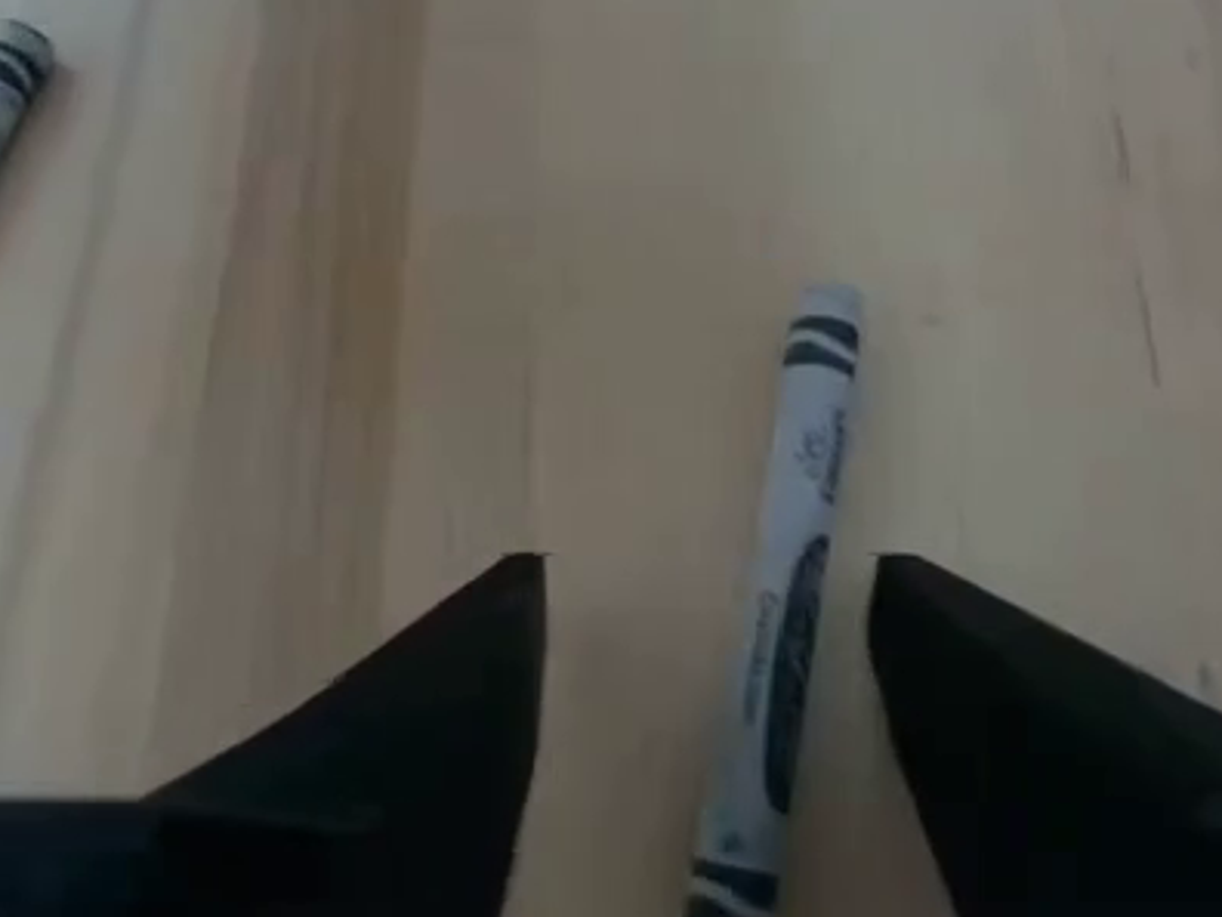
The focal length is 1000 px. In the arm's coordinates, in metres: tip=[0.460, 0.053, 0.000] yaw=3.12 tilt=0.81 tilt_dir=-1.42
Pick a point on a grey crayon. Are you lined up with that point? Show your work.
Grey crayon: pixel (773, 606)
Spot straight below the gripper: (732, 604)
Error right in the image ≈ 0.005 m
Error up in the image ≈ -0.001 m
Image right, in the arm's axes = (cos(yaw), sin(yaw)) = (cos(3.12), sin(3.12)) = (-1.000, 0.022)
Image up, in the arm's axes = (-sin(yaw), cos(yaw)) = (-0.022, -1.000)
Move = error right × image right + error up × image up = 0.005 × (-1.000, 0.022) + (-0.001) × (-0.022, -1.000) = (-0.005, 0.001) m
Goal = tip + move = (0.460, 0.053) + (-0.005, 0.001) = (0.455, 0.054) m
Length of the move = √((-0.005)² + 0.001²) = 0.005 m
Lined up (within 0.02 m)? 0.005 < 0.02, so yes
